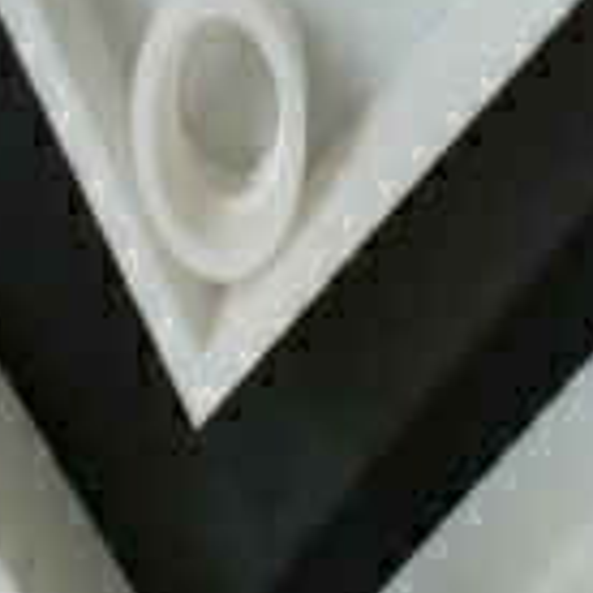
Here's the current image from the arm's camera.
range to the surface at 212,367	15 centimetres
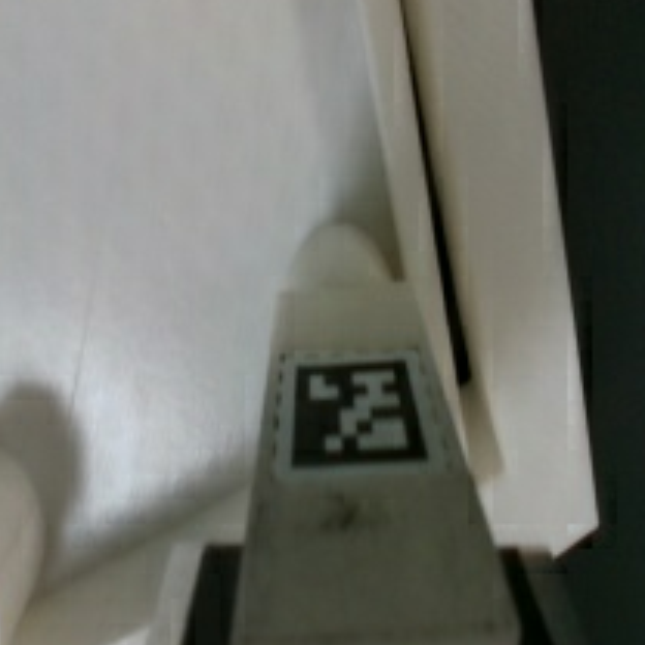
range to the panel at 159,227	13 centimetres
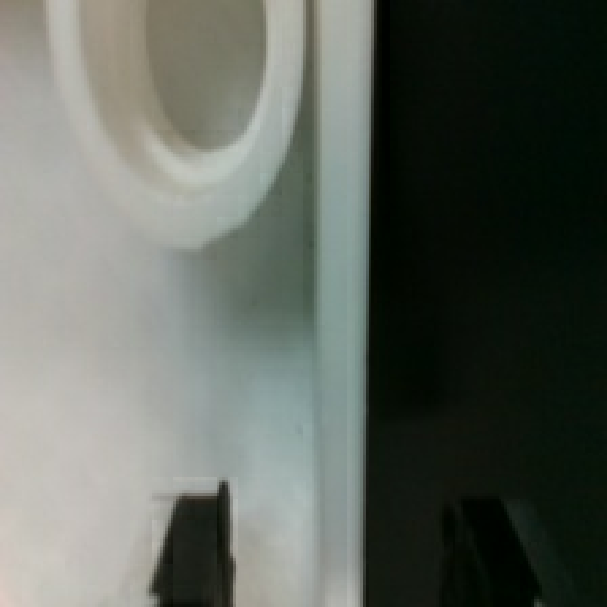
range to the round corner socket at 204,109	8 centimetres
